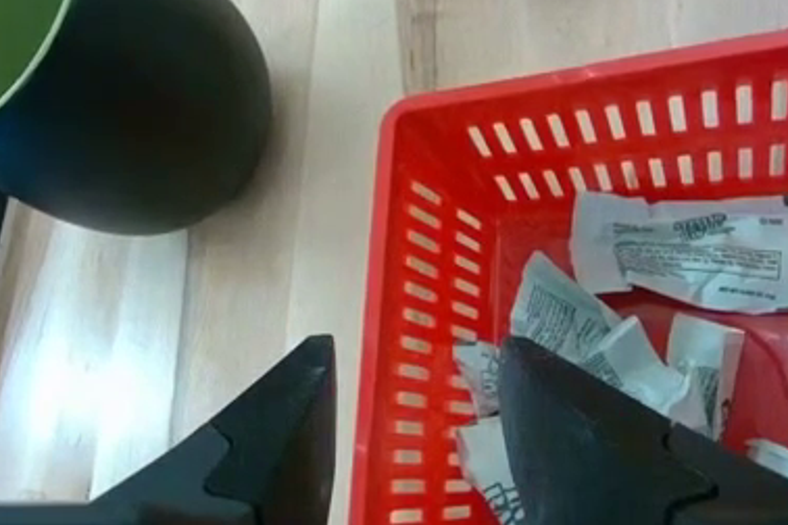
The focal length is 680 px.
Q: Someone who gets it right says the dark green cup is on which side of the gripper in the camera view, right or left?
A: Left.
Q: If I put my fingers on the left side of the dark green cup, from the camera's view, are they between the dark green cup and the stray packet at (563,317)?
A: No.
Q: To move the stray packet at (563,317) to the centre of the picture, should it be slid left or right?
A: Left.
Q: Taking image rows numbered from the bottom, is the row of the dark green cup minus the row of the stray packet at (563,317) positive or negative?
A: Positive.
